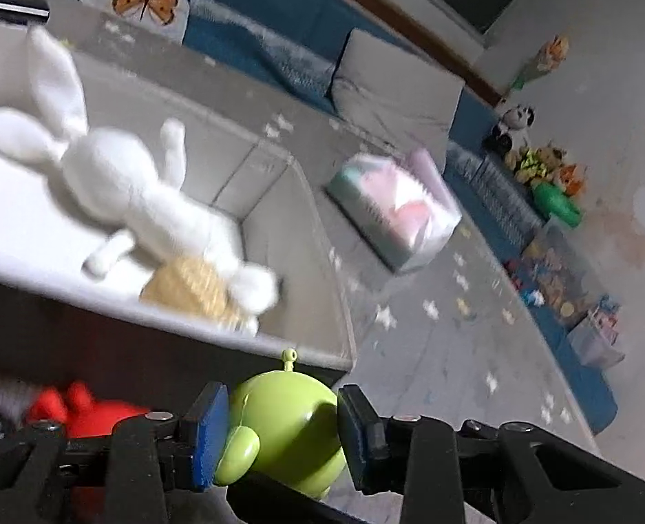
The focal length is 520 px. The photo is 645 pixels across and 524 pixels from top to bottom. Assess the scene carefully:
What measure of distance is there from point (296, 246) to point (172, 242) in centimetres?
8.1

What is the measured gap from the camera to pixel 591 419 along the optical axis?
164.3cm

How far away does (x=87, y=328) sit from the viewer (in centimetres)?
17.7

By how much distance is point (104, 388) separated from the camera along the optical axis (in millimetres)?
209

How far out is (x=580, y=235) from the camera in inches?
85.37

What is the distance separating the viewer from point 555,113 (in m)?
2.419

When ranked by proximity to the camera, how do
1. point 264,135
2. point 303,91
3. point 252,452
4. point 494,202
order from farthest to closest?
point 494,202 > point 303,91 > point 264,135 > point 252,452

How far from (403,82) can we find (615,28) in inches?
52.57

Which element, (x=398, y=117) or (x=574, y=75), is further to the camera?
(x=574, y=75)

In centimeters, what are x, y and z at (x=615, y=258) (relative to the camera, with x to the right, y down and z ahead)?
(130.4, -2.0, 199.9)

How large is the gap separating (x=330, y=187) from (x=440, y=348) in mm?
202

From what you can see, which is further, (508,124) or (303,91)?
(508,124)

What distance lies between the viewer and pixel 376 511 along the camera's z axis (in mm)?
282

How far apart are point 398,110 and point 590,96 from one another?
1.092m

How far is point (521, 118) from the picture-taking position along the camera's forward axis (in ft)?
8.102

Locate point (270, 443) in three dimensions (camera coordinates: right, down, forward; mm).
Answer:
(-16, 57, 153)

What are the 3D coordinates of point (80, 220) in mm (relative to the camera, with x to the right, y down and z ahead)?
(-145, -25, 282)

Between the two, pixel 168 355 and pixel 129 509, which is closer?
pixel 129 509

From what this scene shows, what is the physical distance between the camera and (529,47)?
2.646 metres

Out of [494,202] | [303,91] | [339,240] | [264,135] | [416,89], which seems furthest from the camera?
[494,202]

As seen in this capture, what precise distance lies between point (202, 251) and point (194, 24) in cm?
163.6

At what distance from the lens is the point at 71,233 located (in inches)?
10.66

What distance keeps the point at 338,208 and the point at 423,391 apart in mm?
218
